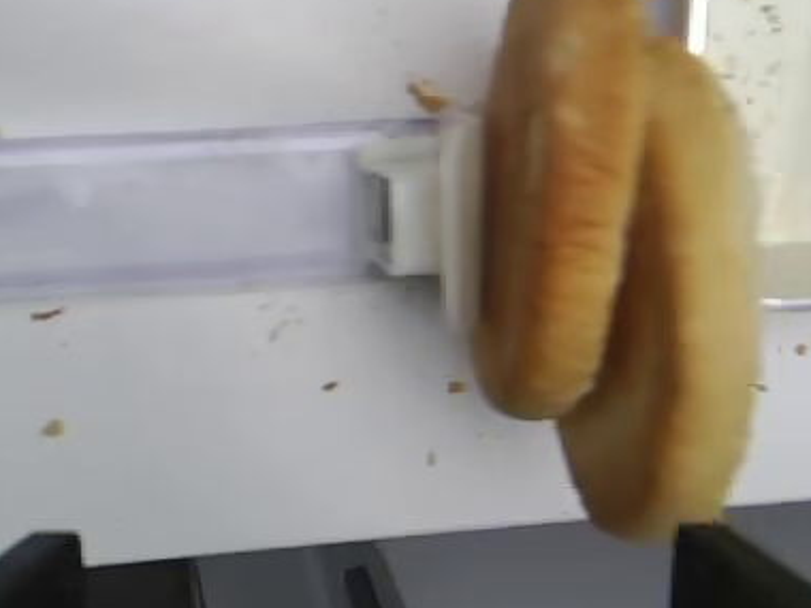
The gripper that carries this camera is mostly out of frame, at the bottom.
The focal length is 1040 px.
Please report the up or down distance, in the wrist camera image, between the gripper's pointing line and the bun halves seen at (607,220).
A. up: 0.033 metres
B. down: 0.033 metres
A. up: 0.033 metres
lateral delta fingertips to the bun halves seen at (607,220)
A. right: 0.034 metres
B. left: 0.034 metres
A. right: 0.034 metres
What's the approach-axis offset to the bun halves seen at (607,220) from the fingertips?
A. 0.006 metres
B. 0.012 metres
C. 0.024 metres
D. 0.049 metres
D. 0.049 metres
